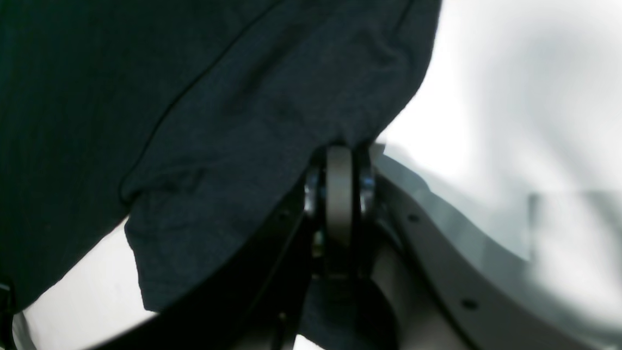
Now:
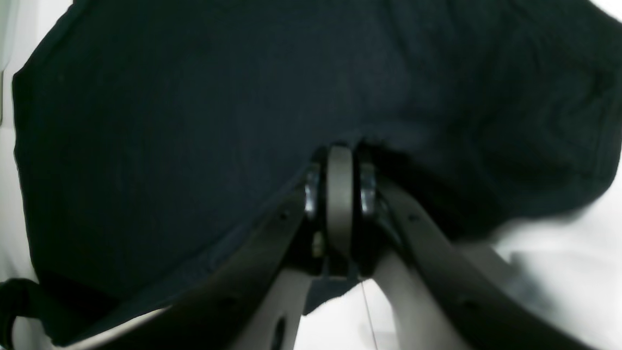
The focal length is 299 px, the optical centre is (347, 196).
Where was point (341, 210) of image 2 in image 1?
moved
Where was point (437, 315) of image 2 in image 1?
on the gripper
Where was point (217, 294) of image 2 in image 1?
on the gripper
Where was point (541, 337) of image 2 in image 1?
on the gripper
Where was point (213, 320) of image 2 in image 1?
on the gripper
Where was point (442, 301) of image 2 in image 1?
on the gripper
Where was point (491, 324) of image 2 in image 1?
on the gripper
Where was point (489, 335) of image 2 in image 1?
on the gripper
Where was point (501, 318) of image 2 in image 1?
on the gripper
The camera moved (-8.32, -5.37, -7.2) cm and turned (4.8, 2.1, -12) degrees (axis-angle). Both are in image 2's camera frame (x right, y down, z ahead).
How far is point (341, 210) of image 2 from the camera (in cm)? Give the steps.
Same point in image 1: it moved, so can't triangulate
Depth ≈ 9.3 cm
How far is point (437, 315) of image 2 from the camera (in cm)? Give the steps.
Same point in image 1: it moves with the camera, so can't triangulate
Depth ≈ 5.7 cm
